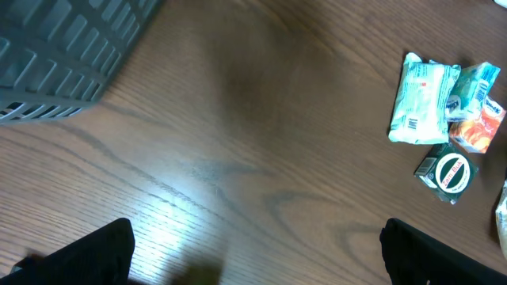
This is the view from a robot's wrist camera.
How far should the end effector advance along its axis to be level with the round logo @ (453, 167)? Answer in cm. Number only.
23.6
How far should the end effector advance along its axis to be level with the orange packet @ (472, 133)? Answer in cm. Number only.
25.4
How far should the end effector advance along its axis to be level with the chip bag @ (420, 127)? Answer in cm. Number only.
24.8
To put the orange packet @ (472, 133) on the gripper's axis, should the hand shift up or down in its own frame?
down
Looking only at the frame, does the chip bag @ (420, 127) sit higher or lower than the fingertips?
Higher.
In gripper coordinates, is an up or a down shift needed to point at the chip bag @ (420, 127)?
down
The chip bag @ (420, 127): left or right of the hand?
right
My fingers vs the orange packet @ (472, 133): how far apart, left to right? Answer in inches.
11.9 to the right
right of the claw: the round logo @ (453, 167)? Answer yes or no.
Yes.
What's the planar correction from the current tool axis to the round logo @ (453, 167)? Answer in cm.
27.7 to the right, 11.5 down
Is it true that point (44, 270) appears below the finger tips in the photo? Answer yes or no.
Yes.
